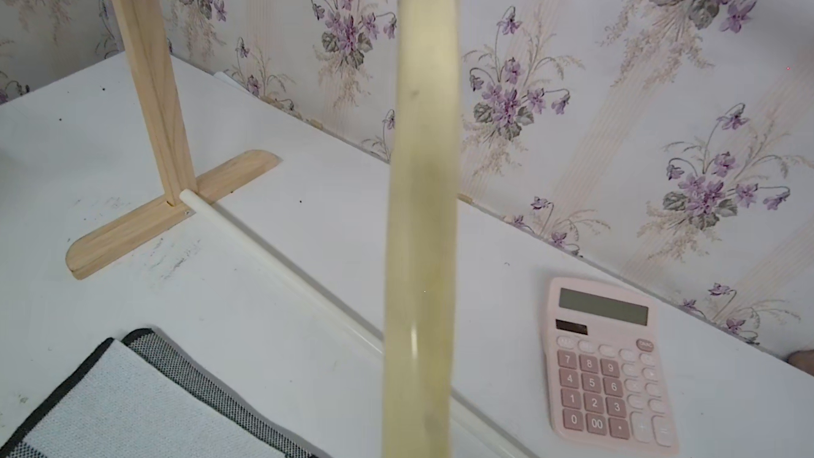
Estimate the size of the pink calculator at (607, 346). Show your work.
Actual size ≈ 14.8 cm
Edge pixels: (602, 282), (615, 447)
Apparent size = √((615 − 602)² + (447 − 282)²) = 166 px
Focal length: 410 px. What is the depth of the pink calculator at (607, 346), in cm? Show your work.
Distance from the camera = focal length × actual size / apparent size = 410 × 14.8 / 166 = 36.6 cm
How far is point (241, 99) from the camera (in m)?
0.566
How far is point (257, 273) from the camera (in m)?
0.401
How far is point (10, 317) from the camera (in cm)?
32.8
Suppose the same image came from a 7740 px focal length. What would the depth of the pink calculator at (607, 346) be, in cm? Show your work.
Distance from the camera = focal length × actual size / apparent size = 7740 × 14.8 / 166 = 690.1 cm
